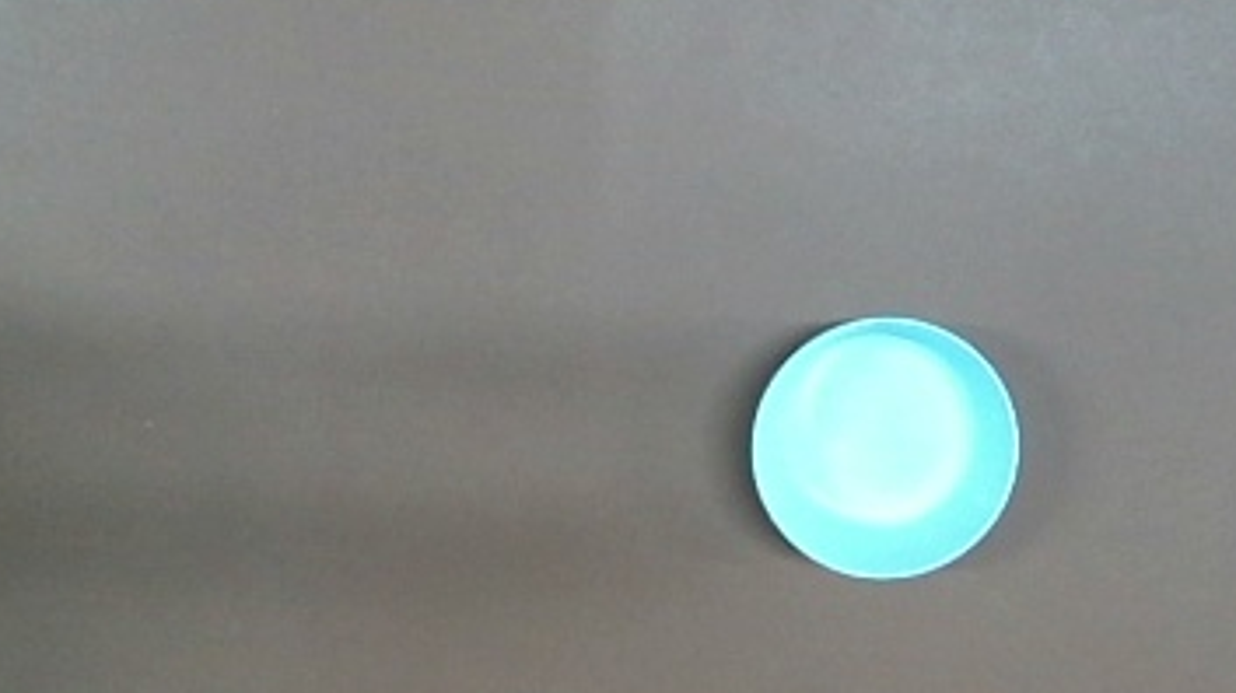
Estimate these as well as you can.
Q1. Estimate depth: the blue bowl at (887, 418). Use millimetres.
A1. About 639 mm.

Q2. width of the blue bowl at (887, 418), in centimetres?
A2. I'd put it at 12.1 cm.

